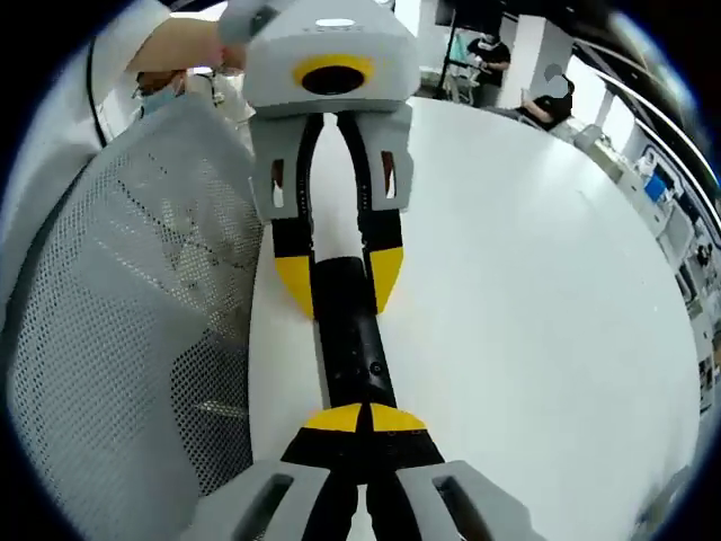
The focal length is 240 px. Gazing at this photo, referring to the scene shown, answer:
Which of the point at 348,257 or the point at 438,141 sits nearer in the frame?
the point at 348,257

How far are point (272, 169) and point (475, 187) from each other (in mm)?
250

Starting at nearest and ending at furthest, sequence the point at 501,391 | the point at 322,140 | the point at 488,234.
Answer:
the point at 501,391 → the point at 488,234 → the point at 322,140

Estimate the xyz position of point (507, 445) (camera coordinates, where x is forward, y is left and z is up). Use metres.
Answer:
(0.116, -0.100, -0.107)

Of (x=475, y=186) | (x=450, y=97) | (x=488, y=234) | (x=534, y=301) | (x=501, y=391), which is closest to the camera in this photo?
(x=501, y=391)

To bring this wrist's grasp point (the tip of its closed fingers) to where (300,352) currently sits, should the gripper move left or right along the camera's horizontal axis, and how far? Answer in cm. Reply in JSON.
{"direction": "left", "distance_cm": 5.3}

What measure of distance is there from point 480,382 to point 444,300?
2.66 inches

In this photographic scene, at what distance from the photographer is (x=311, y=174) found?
0.845 ft

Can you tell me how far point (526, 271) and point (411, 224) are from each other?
0.124 meters

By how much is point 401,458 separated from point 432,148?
38.4 centimetres

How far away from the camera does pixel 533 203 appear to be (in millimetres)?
256

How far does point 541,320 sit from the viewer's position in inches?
6.50

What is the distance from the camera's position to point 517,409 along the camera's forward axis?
129 mm

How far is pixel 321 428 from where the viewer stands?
0.269 feet

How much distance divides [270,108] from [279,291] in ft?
0.422

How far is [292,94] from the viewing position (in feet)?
0.237

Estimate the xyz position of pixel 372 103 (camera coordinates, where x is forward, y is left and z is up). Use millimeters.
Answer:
(90, -5, 92)

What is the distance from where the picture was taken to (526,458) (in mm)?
108

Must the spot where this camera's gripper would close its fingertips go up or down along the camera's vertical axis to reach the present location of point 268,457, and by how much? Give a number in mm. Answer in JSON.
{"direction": "down", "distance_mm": 50}

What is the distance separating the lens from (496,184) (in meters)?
0.269

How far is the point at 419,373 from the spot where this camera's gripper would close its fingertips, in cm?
3.2

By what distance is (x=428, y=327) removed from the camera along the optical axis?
163mm

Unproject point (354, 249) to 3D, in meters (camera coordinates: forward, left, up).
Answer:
(0.197, 0.007, 0.034)

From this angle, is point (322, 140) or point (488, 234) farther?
point (322, 140)

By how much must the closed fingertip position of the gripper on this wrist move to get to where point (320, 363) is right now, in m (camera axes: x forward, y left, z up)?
(0.021, 0.039, 0.008)

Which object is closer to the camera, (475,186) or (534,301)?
(534,301)

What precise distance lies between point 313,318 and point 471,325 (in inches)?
4.54
